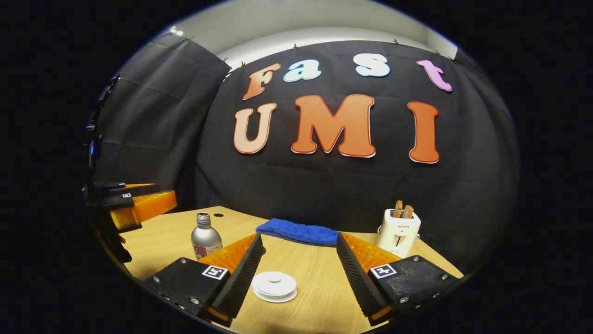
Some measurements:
The camera sees the bottle at (x=205, y=239) at a depth of 0.198 m.
The estimated distance from the surface at (x=341, y=99) to the bottle at (x=205, y=239) is 0.739 m.
Looking through the camera, the surface at (x=341, y=99) is about 0.594 m away.
The distance from the camera to the surface at (x=194, y=235) comes out to 0.195 m.
Checking the surface at (x=378, y=229) against the surface at (x=228, y=202), the farther from the camera turns out to be the surface at (x=228, y=202).
The segment joining the surface at (x=228, y=202) and the surface at (x=194, y=235) has a length of 0.717 m.
